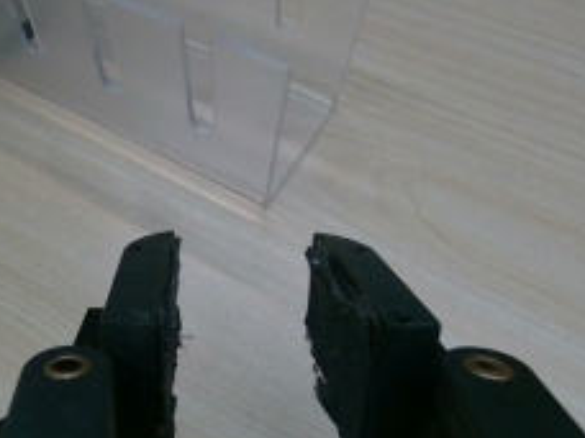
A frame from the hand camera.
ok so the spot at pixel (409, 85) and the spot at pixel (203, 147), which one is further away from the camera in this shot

spot at pixel (409, 85)

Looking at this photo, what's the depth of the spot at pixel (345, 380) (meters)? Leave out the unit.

0.086

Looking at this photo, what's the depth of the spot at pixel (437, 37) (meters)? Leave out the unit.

0.283

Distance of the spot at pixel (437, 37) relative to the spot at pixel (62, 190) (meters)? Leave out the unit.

0.189

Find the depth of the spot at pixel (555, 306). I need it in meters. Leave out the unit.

0.208

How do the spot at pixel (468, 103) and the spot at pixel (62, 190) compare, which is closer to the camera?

spot at pixel (62, 190)

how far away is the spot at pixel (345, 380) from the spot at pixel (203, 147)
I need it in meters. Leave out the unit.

0.130

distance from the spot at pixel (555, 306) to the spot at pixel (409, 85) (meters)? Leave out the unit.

0.110

